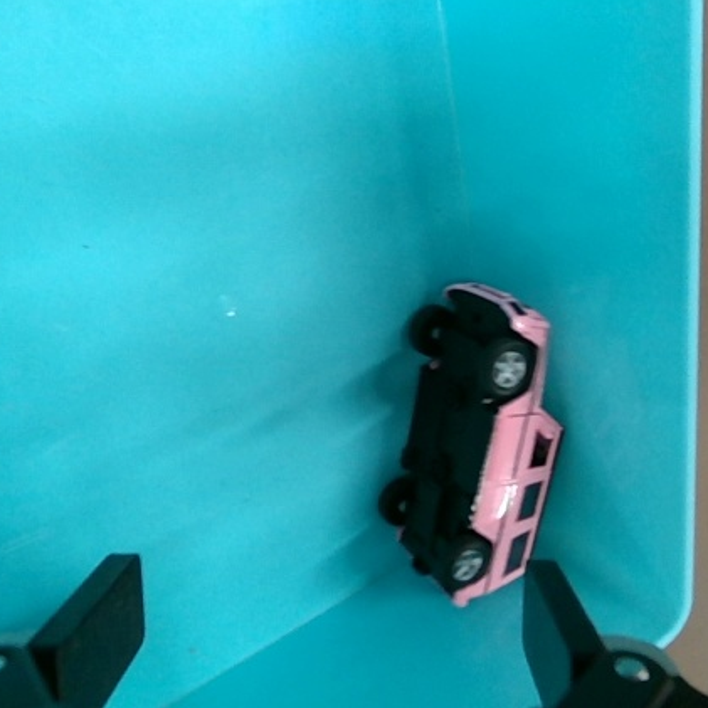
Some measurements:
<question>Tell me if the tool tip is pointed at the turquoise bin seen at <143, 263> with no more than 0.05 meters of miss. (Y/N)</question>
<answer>N.</answer>
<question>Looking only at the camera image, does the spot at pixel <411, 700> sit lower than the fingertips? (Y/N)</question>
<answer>Y.</answer>
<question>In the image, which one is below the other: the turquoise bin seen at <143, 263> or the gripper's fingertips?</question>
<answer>The gripper's fingertips.</answer>
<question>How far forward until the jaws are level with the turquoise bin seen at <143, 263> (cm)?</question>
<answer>Approx. 5.6 centimeters.</answer>
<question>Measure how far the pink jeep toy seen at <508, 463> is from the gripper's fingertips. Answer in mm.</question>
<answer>Approx. 106 millimeters.</answer>
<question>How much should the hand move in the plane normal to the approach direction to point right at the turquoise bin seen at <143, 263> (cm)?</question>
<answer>6.6 centimeters to the left, 7.7 centimeters up.</answer>
